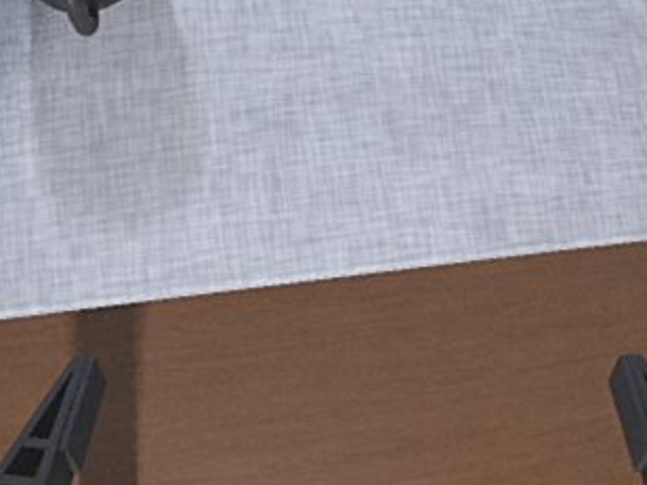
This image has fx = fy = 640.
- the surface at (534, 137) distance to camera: 35 centimeters
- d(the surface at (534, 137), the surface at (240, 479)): 79 centimeters
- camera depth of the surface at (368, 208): 33 centimeters
